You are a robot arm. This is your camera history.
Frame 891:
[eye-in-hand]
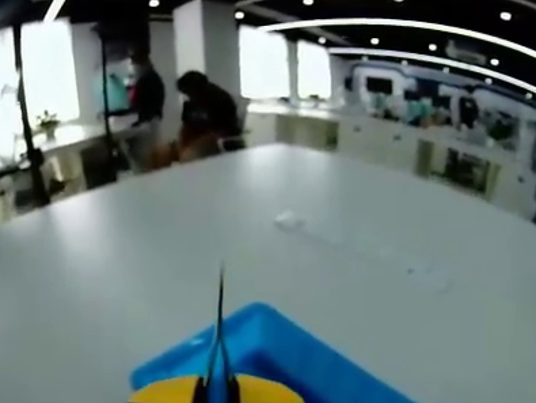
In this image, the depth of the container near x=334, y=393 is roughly eighteen centimetres.
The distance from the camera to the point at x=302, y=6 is three hundred eighty-three centimetres.
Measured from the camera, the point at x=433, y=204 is sixty-three centimetres away.
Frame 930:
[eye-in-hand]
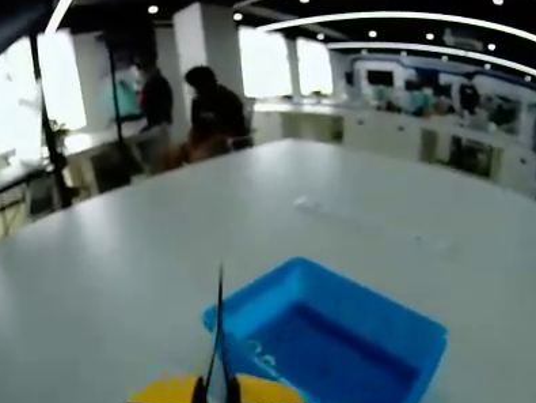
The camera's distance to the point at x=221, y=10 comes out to three hundred twenty-six centimetres.
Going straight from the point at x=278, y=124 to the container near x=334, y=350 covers three hundred centimetres.
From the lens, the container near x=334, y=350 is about twenty-four centimetres away.
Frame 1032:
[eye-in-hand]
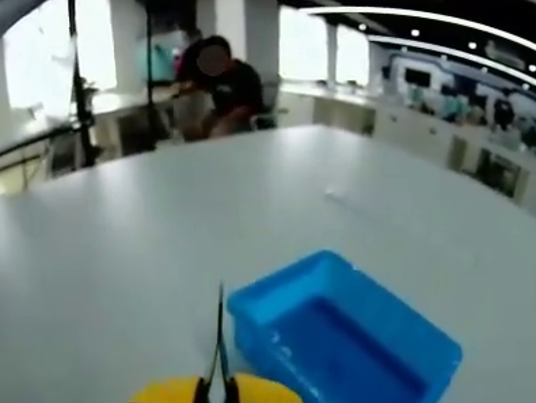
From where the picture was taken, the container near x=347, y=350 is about twenty-three centimetres away.
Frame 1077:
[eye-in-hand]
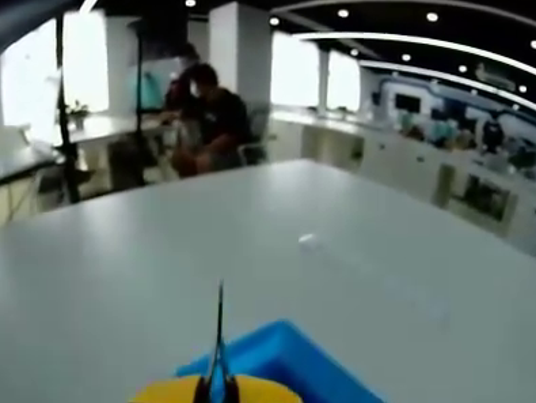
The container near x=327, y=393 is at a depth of twenty-three centimetres.
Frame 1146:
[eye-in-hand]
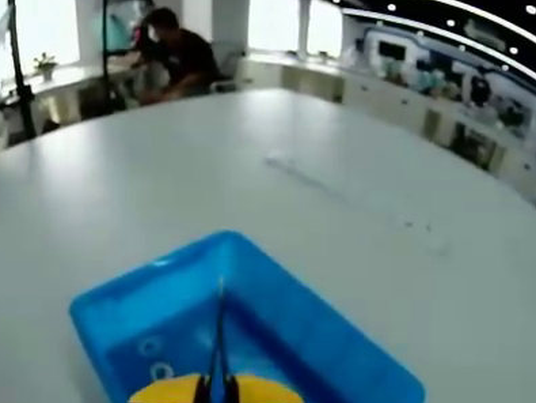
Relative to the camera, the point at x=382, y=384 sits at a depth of thirteen centimetres.
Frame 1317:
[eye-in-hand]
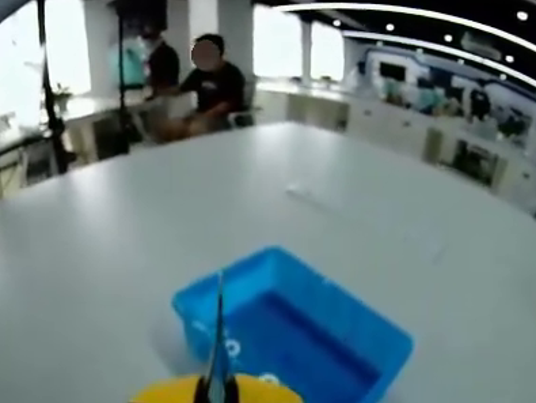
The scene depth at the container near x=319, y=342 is twenty-five centimetres.
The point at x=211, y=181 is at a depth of fifty-seven centimetres.
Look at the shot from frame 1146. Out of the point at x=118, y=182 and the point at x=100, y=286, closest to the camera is the point at x=100, y=286.
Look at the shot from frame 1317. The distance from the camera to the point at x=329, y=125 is three hundred fifty-one centimetres.
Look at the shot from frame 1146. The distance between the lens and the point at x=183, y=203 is thirty-three centimetres.
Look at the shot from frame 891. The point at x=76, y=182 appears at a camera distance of two hundred twenty-five centimetres.
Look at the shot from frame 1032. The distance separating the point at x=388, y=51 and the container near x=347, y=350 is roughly six hundred six centimetres.
